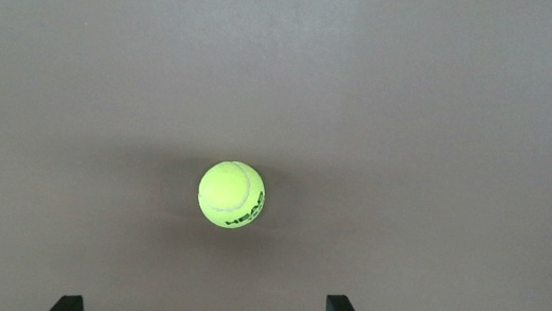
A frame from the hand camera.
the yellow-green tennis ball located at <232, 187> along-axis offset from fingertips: 23 centimetres
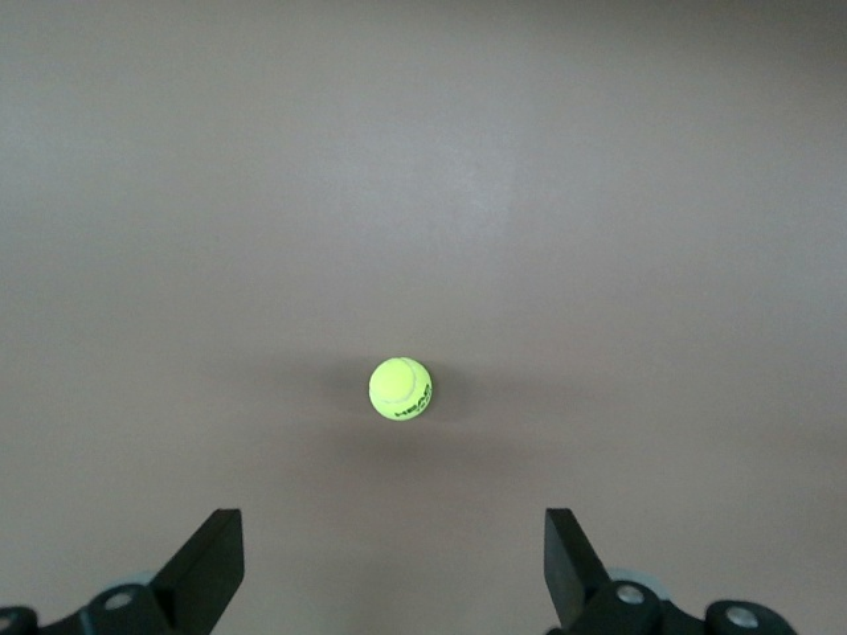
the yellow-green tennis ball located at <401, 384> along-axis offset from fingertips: 36 centimetres
